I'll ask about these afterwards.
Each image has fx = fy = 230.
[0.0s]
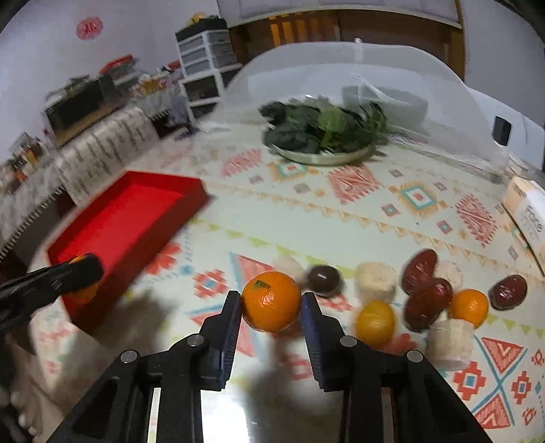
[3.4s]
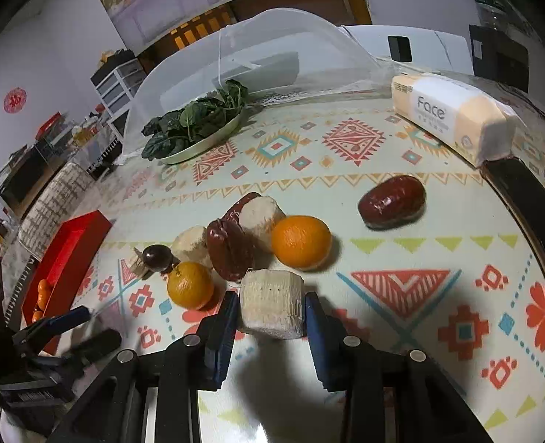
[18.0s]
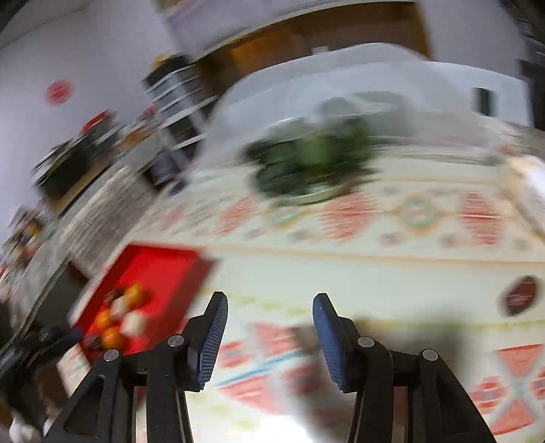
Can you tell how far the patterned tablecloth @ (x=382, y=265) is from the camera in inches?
About 8.3 in.
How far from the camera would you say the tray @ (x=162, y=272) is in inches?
About 13.0 in.
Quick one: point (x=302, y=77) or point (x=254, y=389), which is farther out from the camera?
Point (x=302, y=77).
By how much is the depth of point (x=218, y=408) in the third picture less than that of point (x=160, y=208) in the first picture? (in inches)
5.9 in.
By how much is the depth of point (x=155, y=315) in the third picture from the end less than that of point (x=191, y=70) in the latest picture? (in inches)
42.6 in.
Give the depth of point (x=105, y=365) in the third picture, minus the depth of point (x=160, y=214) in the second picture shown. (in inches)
-8.0 in.
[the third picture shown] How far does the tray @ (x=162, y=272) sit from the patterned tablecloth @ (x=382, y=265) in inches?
About 12.6 in.
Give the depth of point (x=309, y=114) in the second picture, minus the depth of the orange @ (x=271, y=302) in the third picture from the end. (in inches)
7.8 in.
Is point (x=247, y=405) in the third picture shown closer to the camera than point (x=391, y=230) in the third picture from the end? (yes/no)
Yes.
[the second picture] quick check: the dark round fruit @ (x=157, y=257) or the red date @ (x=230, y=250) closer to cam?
The red date.
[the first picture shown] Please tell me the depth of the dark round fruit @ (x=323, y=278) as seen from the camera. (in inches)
About 6.3 in.
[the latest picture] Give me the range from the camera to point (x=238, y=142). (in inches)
About 20.8 in.
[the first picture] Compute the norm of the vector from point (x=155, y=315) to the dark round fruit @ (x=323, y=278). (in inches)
About 6.2 in.
